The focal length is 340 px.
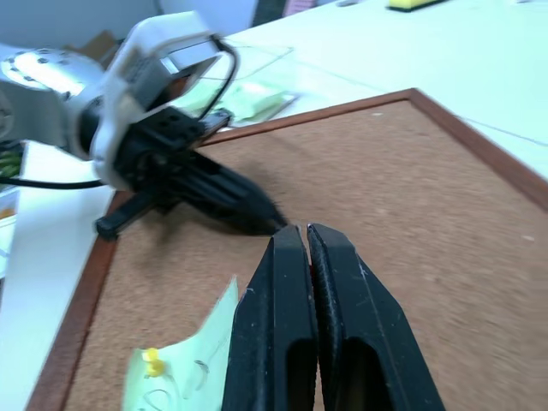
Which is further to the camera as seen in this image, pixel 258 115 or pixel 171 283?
pixel 258 115

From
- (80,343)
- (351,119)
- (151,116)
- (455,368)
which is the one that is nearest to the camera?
(455,368)

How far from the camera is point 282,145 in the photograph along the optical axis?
0.961 feet

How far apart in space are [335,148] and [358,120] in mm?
50

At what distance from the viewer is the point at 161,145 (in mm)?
192

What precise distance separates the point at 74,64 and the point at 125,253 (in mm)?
128

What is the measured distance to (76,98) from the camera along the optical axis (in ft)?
0.675

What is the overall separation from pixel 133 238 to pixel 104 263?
2.5 cm

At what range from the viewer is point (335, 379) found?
0.062 meters

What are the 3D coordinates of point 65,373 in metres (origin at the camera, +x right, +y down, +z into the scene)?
(-0.096, 0.080, 0.158)

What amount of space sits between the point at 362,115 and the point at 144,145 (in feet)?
0.664

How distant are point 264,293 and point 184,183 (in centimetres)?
14.4

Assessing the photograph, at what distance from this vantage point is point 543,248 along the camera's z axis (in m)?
0.167

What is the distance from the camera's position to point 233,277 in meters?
0.187

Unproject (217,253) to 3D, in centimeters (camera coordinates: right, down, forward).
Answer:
(-3.1, 2.9, 20.3)

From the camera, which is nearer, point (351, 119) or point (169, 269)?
point (169, 269)

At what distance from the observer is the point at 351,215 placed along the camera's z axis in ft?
0.687

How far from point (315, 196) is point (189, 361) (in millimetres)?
128

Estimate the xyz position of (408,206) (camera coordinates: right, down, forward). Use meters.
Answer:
(0.085, 0.001, 0.206)

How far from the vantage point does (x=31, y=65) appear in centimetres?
20.7

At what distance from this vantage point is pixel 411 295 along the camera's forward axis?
159 millimetres

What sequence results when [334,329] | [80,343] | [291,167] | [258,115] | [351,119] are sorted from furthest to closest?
[258,115], [351,119], [291,167], [80,343], [334,329]
